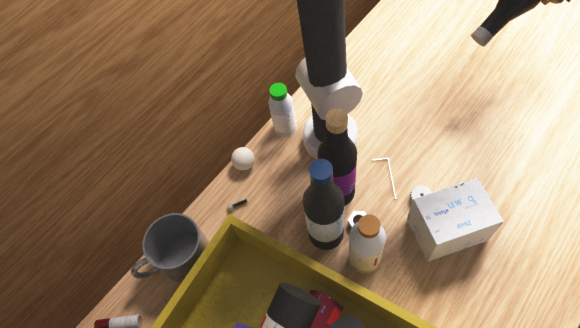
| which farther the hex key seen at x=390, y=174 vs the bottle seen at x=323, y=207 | the hex key |
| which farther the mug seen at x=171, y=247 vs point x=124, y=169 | point x=124, y=169 |
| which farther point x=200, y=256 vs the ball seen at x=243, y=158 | the ball seen at x=243, y=158 |
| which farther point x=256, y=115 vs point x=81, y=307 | point x=256, y=115 |
